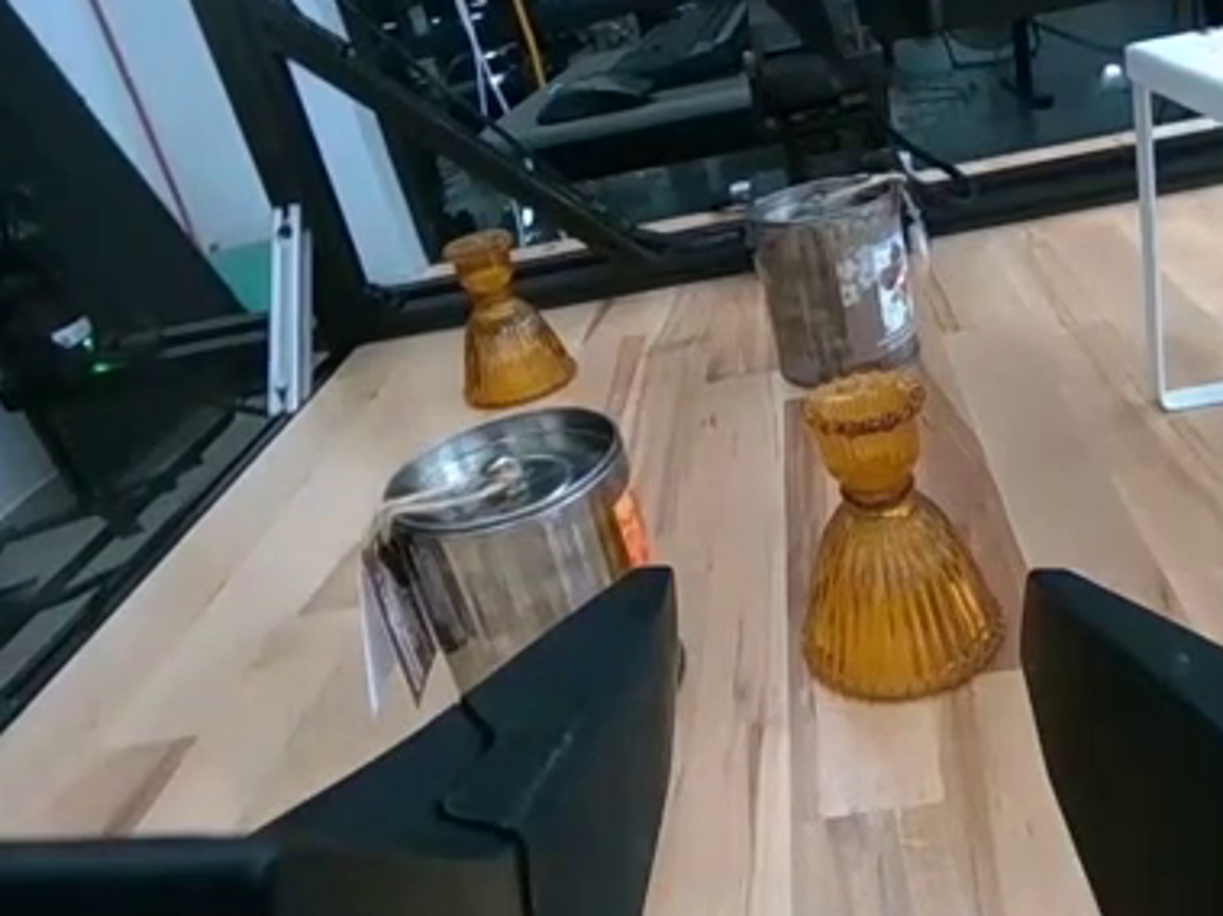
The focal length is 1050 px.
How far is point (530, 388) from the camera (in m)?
0.620
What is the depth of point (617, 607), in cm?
9.4
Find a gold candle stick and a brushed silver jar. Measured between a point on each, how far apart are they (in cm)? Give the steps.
Gold candle stick: at (901, 614), depth: about 33.2 cm
Brushed silver jar: at (524, 549), depth: about 30.9 cm
Difference in the image plane: about 11.6 cm
Depth difference = 33.2 - 30.9 = 2.3 cm
Straight-line distance = sqrt(difference in the image plane^2 + depth difference^2) = sqrt(11.6^2 + 2.3^2) = 11.8 cm
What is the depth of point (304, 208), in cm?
73.0
